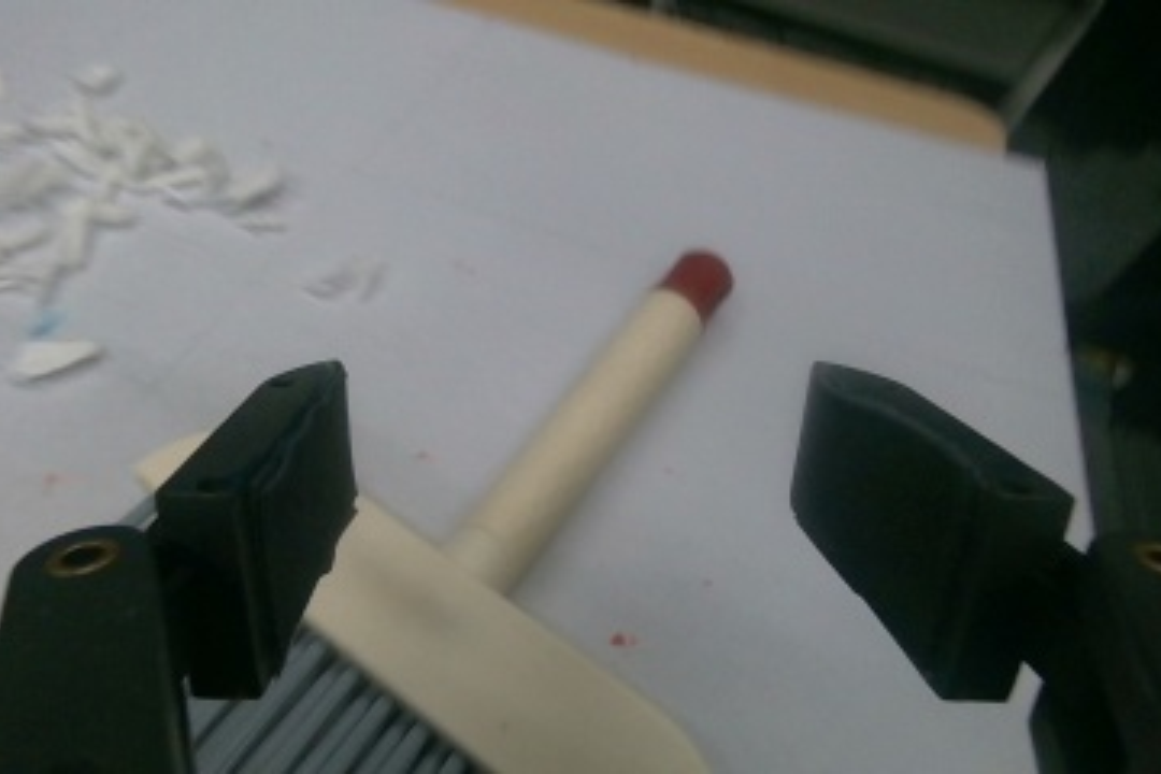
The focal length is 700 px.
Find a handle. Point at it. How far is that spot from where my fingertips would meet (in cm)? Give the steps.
Where the fingertips would meet: at (573, 427), depth ≈ 11.2 cm
Handle: at (595, 424), depth ≈ 21.1 cm
Forward = object depth − fingertip depth = 21.1 − 11.2 = 9.9 cm
Right of the fingertips ≈ 1.4 cm
Down from the fingertips ≈ 0.5 cm
Straight-line distance = √(forward² + right² + down²) = √(9.9² + 1.4² + 0.5²) = 10.0 cm
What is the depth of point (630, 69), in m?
0.358
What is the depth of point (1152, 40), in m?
1.349
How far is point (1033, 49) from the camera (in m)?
1.333
